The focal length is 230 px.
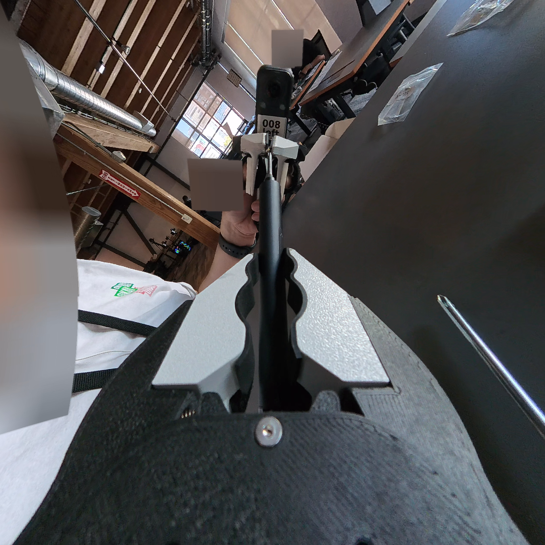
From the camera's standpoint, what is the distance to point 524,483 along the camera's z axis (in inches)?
2.76

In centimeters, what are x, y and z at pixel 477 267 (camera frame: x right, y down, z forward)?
(9.8, -0.3, 10.9)

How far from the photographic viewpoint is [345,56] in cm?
228.8

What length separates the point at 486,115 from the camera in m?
0.147

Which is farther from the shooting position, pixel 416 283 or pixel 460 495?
pixel 416 283

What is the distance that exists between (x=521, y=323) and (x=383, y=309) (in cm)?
5.6

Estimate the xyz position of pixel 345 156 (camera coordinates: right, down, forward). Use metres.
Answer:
(0.087, -0.137, 0.270)

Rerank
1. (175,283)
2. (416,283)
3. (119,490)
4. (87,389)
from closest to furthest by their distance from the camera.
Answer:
(119,490) < (416,283) < (87,389) < (175,283)

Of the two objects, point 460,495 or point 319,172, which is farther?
point 319,172

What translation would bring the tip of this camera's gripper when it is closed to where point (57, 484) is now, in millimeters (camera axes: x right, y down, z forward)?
(-42, 56, -107)

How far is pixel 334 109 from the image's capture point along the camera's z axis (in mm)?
3408

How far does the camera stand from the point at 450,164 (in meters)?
0.150

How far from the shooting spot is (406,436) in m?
0.052

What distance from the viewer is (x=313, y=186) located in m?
0.297

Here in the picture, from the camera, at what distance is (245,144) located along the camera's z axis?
0.229 m

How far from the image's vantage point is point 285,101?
0.293 metres

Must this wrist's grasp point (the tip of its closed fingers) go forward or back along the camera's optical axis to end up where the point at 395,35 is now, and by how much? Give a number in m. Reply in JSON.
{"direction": "forward", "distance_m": 1.763}

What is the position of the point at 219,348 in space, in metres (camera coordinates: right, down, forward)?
(-0.017, 0.024, 0.073)

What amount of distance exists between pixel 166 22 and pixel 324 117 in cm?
364.1

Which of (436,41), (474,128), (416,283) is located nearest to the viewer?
(416,283)

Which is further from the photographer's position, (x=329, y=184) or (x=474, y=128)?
(x=329, y=184)

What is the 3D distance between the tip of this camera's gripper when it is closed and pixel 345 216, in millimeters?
98

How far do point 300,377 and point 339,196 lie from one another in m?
0.207

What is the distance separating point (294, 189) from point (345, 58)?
2901 millimetres

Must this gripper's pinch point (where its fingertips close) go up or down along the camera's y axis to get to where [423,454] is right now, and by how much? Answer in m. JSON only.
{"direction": "down", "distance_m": 0.053}

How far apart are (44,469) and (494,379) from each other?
0.782 ft
